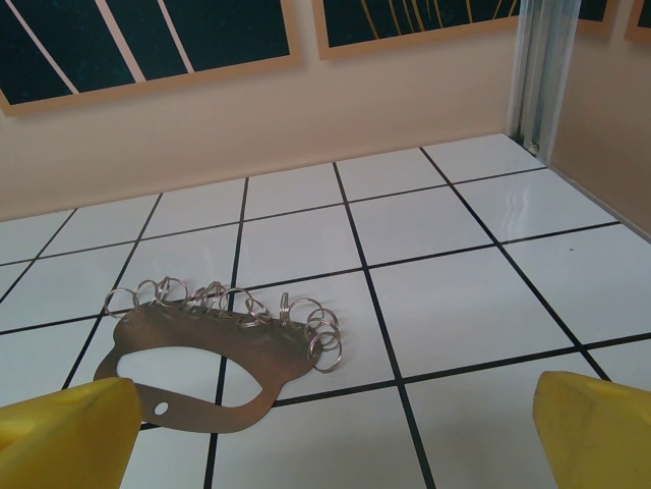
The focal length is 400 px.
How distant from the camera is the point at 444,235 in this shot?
0.31 meters

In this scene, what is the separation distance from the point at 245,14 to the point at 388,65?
160 mm

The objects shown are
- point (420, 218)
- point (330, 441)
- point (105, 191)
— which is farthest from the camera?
point (105, 191)

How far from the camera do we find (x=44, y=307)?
12.36 inches

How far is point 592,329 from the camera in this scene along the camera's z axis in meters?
0.22

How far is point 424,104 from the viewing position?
0.47 metres

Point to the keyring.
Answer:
(280, 351)

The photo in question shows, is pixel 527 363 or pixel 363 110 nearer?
pixel 527 363

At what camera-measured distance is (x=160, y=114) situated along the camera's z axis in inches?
17.80

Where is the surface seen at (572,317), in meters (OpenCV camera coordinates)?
(0.144, 0.040, 0.232)

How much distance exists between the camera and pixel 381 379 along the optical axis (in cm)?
21.7

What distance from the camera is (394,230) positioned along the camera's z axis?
1.083ft

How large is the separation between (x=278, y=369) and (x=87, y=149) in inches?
15.31

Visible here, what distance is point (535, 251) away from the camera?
0.930ft

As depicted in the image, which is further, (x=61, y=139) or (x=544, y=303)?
(x=61, y=139)

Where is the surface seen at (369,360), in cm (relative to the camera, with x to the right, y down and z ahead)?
(2.5, 6.3, 22.9)

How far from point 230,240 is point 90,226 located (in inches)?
6.82

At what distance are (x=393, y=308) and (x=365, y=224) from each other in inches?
4.06
